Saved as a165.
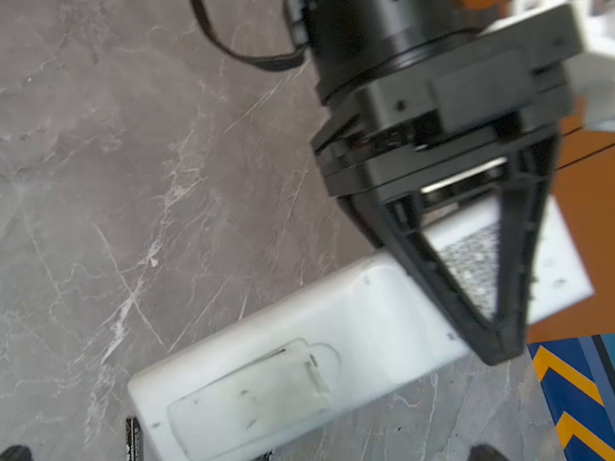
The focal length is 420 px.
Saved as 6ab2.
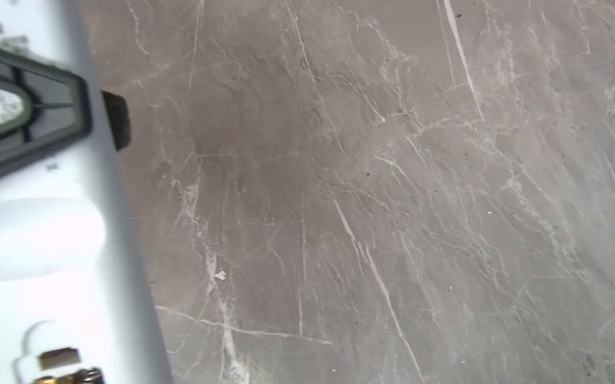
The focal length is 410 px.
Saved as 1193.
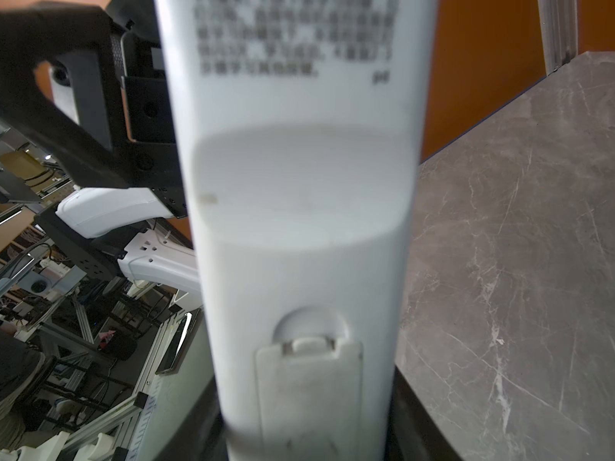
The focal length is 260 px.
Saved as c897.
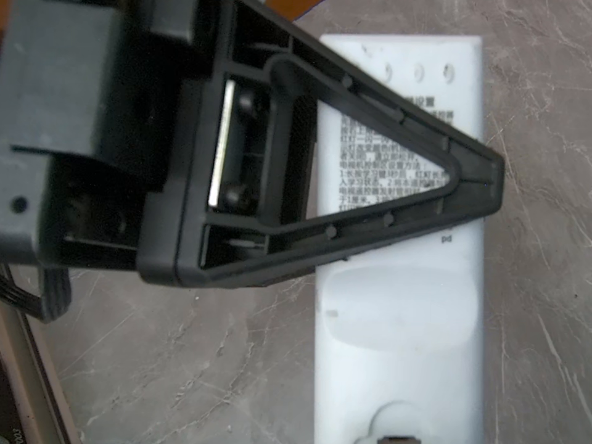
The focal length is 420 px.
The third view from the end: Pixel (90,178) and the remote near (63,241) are 0.019 m apart.
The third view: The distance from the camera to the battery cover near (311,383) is 0.059 m.
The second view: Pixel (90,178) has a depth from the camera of 0.134 m.
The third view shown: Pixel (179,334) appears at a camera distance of 0.746 m.
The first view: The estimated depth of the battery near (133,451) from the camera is 0.294 m.
